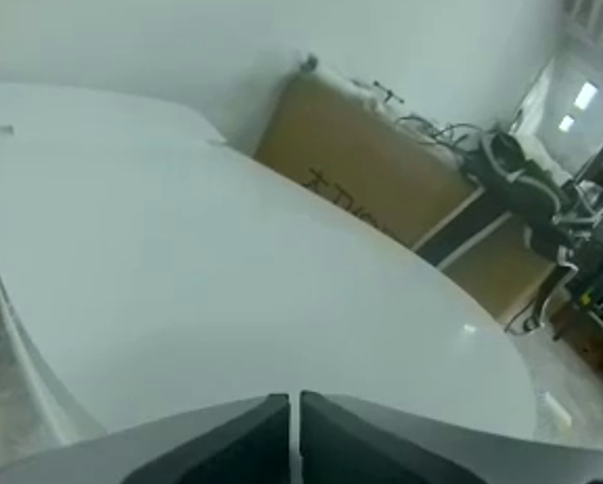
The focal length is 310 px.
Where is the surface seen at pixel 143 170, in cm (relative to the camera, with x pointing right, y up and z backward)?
(-18.5, 8.4, -34.3)

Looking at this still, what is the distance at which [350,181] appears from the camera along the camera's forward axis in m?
0.783

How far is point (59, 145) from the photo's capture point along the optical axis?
306mm

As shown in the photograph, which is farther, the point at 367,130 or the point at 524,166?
the point at 367,130

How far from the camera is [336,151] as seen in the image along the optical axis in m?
0.795

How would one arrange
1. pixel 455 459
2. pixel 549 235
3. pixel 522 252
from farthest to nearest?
1. pixel 522 252
2. pixel 549 235
3. pixel 455 459

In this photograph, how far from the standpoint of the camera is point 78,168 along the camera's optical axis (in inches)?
10.93

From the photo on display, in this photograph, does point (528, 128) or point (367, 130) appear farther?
point (528, 128)

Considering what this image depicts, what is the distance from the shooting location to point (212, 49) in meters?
0.642

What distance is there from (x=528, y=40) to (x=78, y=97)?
3093 millimetres

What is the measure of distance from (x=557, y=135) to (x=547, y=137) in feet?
0.444

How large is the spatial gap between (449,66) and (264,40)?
1.224m

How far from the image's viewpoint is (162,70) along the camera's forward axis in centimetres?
59.6

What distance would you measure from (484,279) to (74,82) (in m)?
0.909

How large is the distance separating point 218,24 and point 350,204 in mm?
527

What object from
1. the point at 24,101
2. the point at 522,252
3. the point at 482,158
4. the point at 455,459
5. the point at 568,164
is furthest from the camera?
the point at 568,164

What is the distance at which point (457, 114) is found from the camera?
6.579 ft

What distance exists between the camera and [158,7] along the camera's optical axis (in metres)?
0.496

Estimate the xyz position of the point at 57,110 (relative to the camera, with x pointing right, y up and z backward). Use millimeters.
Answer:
(-342, 187, -357)

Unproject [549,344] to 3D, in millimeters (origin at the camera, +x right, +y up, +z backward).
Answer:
(1988, -817, -2128)

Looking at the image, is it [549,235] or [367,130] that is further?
[367,130]

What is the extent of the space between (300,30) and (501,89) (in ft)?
7.780

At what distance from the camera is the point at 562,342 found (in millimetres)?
2297
